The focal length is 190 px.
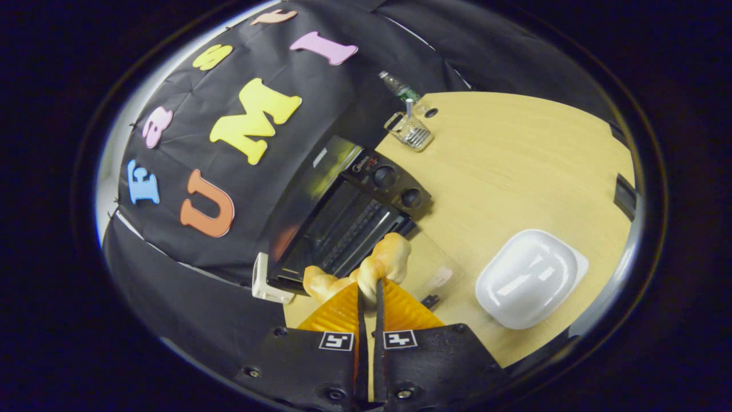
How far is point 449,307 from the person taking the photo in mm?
234

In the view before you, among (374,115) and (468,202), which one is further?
(374,115)

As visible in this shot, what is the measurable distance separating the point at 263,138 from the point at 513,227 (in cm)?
84.8

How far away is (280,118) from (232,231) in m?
0.595

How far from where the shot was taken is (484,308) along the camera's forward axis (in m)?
0.189

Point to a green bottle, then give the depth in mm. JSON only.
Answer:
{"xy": [397, 88], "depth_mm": 492}

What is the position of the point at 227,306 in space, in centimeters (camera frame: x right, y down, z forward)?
(-71.4, 56.9, 61.2)

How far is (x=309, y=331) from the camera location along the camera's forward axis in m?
0.063

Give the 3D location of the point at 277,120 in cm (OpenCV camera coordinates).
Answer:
(-35.9, -41.7, 60.5)

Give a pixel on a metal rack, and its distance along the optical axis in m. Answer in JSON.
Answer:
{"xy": [409, 129], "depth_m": 0.455}

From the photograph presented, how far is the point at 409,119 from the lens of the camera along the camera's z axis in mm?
440

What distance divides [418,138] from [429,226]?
0.281m

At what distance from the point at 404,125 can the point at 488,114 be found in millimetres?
249

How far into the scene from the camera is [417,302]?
0.315ft

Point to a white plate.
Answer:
(528, 277)

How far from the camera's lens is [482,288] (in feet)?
0.686

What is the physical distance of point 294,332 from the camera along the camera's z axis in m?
0.060

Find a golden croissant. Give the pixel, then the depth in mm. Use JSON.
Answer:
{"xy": [381, 264], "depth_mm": 140}

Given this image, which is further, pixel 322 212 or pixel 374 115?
pixel 374 115

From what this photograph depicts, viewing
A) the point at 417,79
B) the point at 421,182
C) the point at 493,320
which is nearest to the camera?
the point at 493,320

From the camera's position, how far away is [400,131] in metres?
0.475
